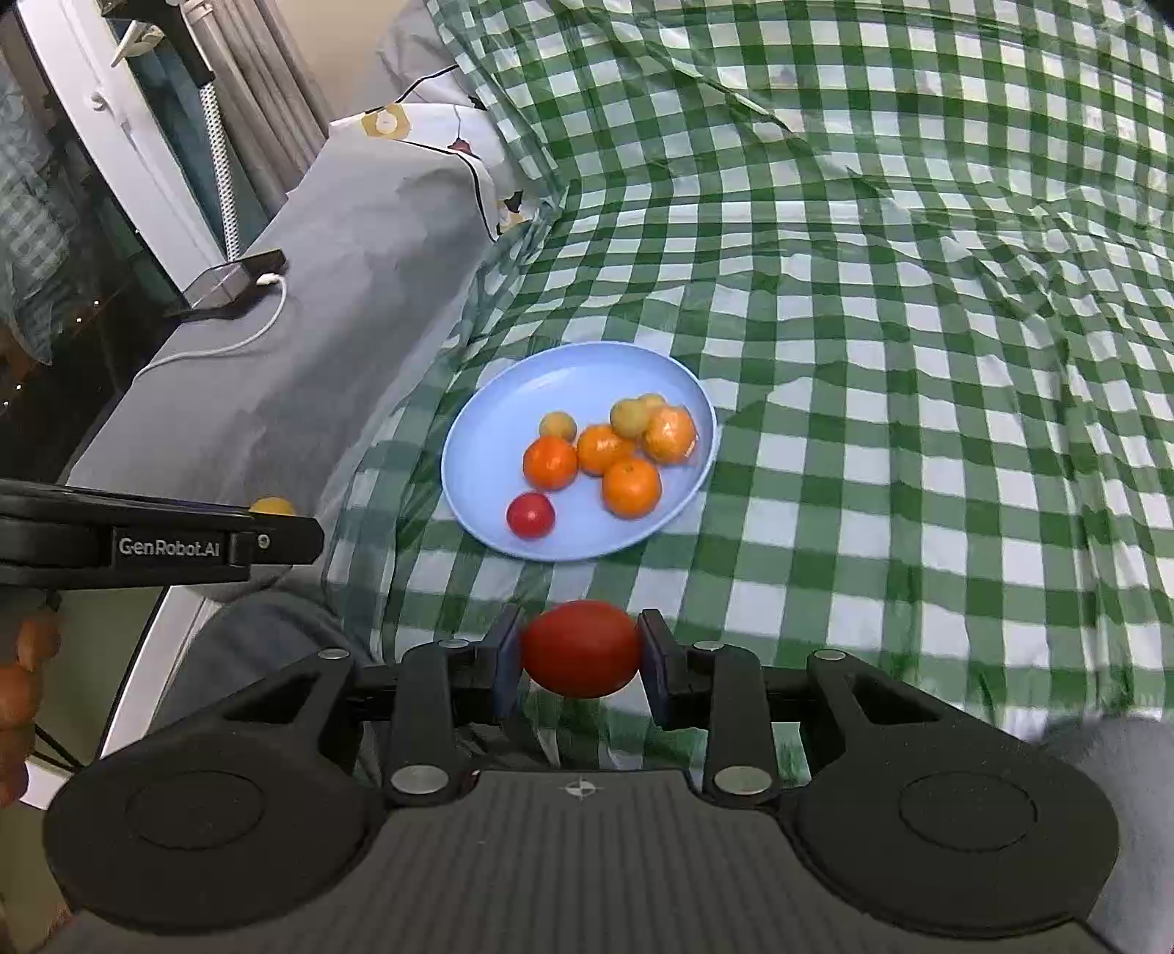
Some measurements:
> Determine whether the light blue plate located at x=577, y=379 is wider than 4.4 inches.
yep
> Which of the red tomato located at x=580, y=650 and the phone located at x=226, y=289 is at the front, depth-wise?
the red tomato
